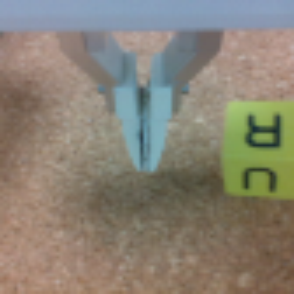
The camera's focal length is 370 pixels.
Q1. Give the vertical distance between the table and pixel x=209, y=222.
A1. It's 0.0 cm up.

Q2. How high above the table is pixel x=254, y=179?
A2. Its height is 1.8 cm.

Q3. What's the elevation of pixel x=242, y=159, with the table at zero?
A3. It's 3.3 cm up.

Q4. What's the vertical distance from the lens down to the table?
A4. The camera is at 17.3 cm.

